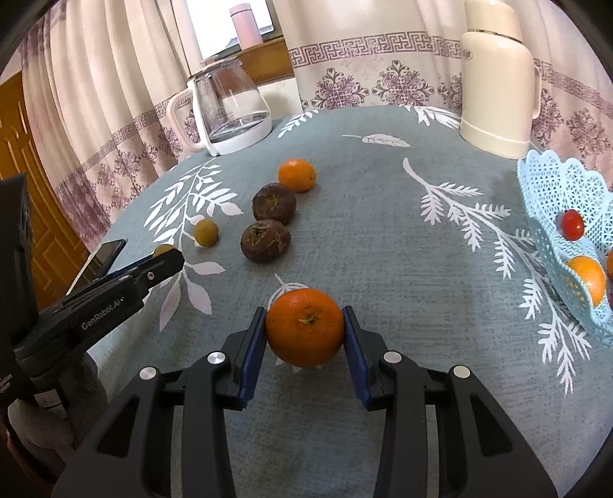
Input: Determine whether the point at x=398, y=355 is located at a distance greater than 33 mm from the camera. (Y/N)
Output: Y.
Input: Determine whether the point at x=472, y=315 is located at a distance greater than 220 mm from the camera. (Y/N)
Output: N.
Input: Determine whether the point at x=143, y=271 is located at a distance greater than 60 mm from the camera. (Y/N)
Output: Y.
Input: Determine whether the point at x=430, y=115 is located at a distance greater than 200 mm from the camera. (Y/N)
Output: Y.
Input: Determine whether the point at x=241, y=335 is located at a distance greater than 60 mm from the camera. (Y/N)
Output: Y.
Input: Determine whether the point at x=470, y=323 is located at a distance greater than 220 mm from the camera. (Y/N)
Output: N.
